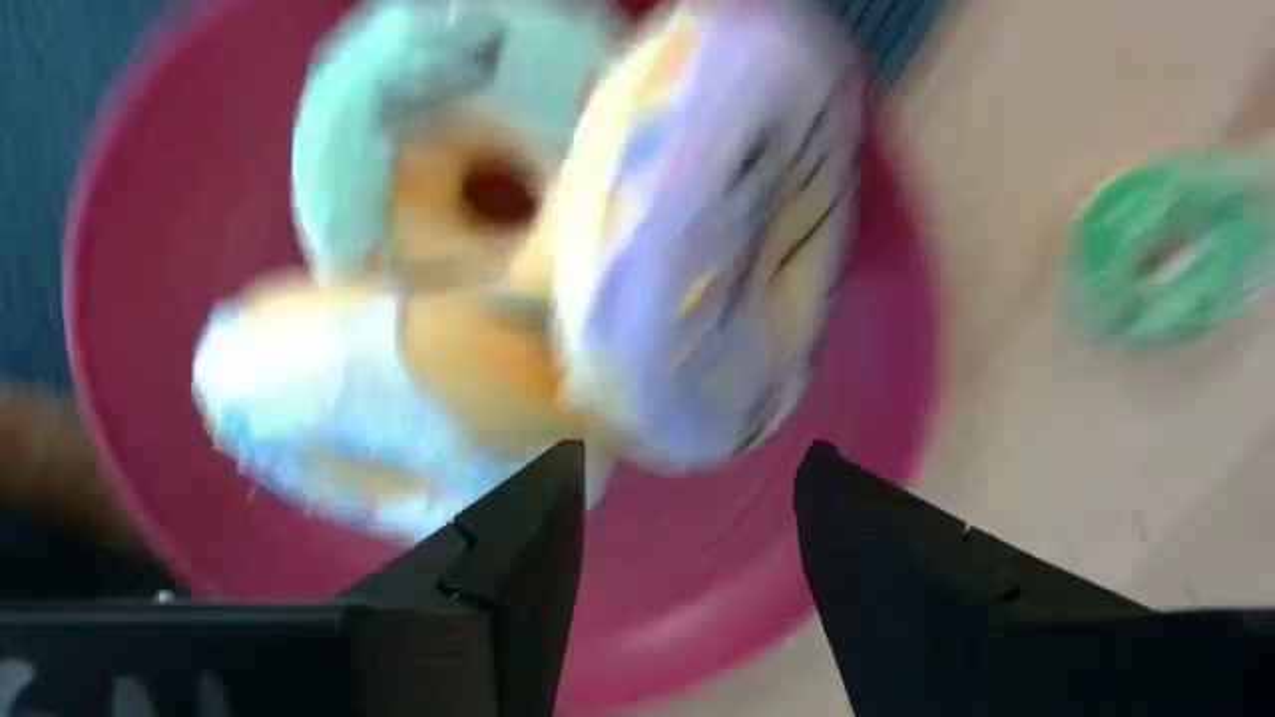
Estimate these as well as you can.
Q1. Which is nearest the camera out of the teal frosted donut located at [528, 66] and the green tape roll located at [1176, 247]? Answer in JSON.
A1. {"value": "teal frosted donut"}

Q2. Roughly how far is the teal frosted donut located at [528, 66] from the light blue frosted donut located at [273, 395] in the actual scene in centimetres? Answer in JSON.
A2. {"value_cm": 8.1}

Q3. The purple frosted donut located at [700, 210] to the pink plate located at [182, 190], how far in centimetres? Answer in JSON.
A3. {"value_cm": 12.3}

